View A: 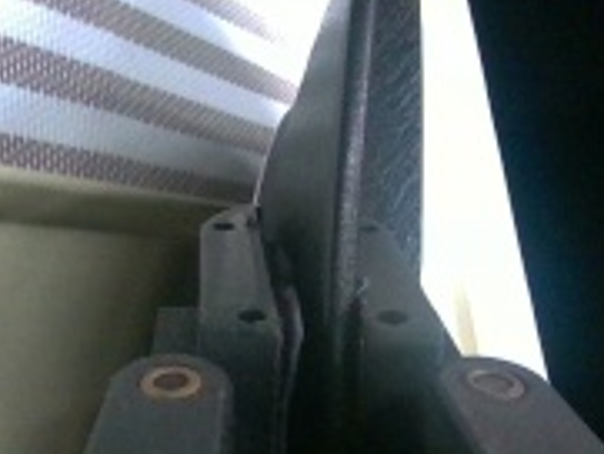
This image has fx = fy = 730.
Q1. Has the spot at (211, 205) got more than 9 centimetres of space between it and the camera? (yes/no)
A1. Yes

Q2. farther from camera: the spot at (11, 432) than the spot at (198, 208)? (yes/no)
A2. No

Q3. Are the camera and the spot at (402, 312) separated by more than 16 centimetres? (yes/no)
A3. No

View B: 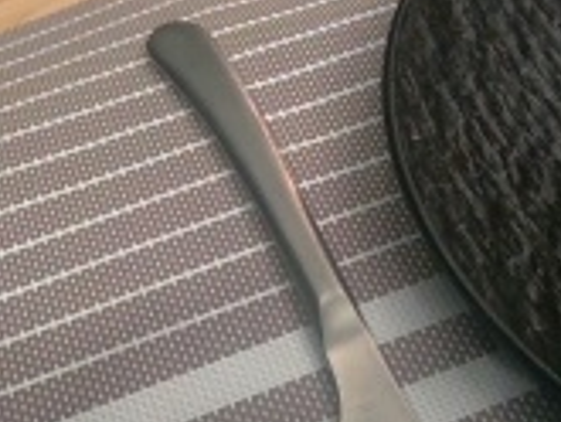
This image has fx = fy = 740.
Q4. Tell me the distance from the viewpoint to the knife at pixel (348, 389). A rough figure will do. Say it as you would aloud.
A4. Sixteen centimetres

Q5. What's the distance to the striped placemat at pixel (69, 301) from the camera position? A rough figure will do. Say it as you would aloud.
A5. Eighteen centimetres

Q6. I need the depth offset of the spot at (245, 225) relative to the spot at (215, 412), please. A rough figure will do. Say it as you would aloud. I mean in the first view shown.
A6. Five centimetres

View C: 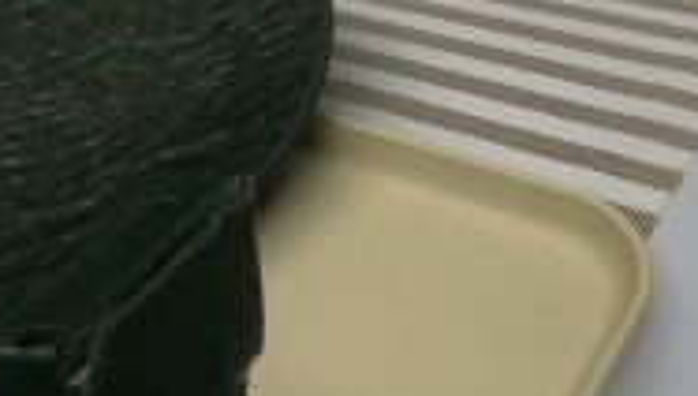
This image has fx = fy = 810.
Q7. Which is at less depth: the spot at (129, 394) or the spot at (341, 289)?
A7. The spot at (129, 394)

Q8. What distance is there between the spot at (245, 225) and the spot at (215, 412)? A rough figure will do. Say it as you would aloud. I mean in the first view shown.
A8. Six centimetres

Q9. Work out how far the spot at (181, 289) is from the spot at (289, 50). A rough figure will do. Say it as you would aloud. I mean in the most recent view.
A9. Nineteen centimetres

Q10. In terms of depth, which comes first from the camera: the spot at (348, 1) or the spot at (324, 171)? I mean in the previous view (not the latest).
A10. The spot at (324, 171)

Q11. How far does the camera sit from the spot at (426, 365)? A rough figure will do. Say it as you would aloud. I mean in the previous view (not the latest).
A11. Seventeen centimetres

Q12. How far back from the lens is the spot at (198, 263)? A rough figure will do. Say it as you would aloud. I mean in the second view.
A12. Eighteen centimetres

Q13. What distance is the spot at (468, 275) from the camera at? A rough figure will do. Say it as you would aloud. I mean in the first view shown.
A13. Forty-three centimetres

